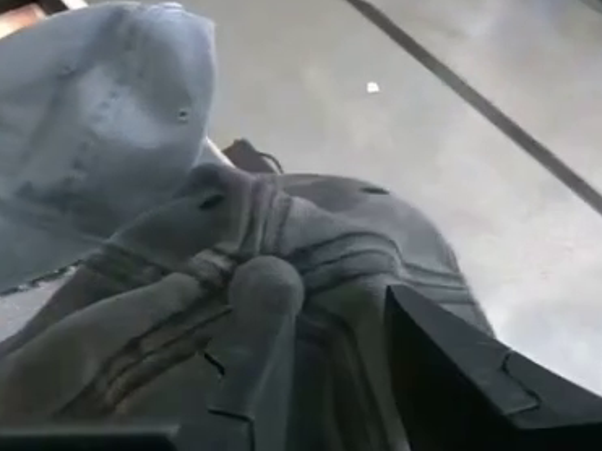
distance camera to the surface at x=593, y=51 ... 83.2 inches
the blue-grey cap located at x=44, y=117 distance from the surface at x=593, y=51 ... 93.9 inches
measured depth of the blue-grey cap located at x=44, y=117 ... 9.1 inches
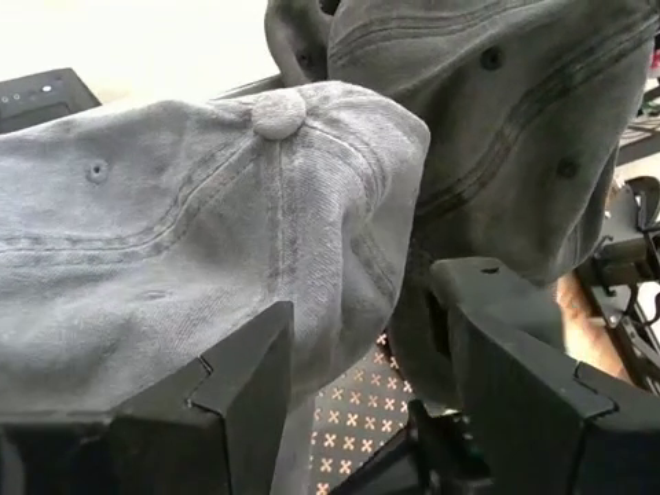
distance camera to the surface at x=261, y=307 ... 4.7 inches
the surface at x=495, y=44 distance from the surface at x=400, y=41 ... 1.5 inches
measured depth of the surface at x=481, y=39 ... 6.9 inches
